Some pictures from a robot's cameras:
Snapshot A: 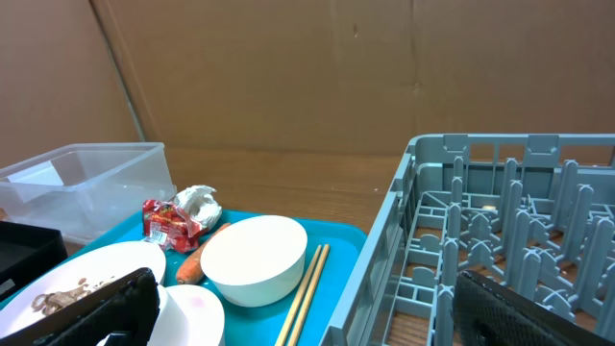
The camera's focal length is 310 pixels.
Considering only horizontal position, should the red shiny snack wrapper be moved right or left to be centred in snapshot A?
right
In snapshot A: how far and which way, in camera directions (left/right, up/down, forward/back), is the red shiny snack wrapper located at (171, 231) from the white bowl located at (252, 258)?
left: 138 mm, up: 8 mm, forward: 110 mm
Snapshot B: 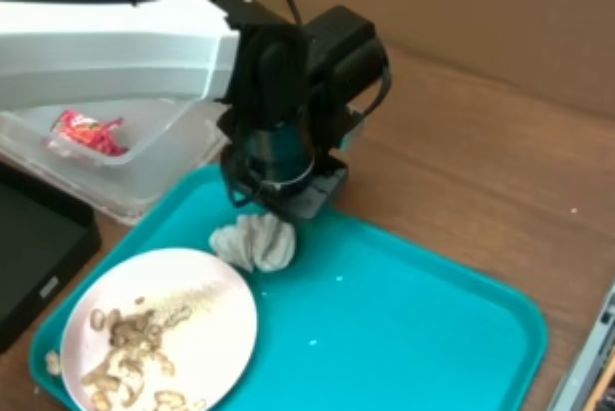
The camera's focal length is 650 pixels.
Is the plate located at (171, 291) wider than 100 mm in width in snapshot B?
yes
